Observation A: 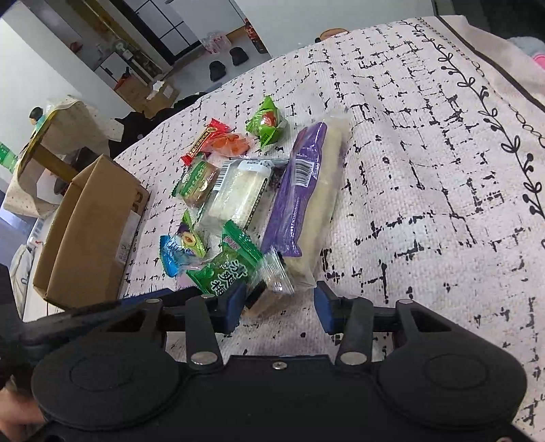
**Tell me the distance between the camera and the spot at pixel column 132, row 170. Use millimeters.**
435 mm

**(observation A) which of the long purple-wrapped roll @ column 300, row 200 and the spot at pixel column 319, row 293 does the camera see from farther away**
The long purple-wrapped roll @ column 300, row 200

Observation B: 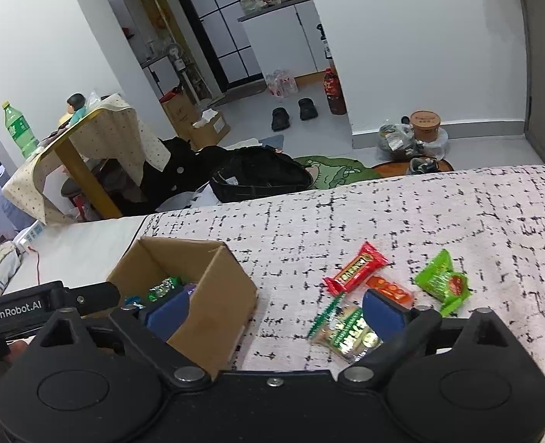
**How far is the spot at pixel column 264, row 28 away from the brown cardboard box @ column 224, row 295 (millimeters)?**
2472 mm

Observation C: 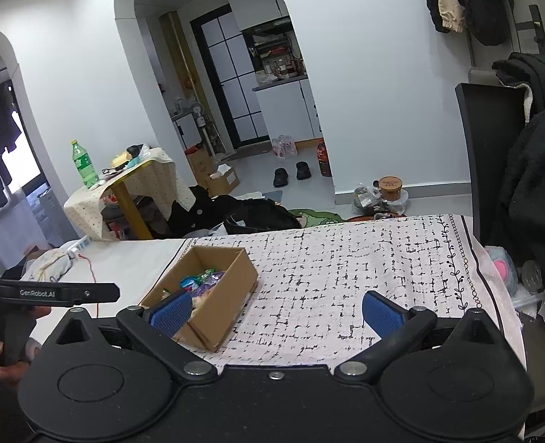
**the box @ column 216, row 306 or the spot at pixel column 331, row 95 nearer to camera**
The box @ column 216, row 306

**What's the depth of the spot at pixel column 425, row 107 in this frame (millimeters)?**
1167 mm

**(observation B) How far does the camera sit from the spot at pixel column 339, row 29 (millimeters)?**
979 mm

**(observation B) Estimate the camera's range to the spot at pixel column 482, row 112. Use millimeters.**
1018 mm

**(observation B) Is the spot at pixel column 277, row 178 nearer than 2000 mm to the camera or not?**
Yes

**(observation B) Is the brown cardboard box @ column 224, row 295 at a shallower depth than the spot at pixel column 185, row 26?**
Yes

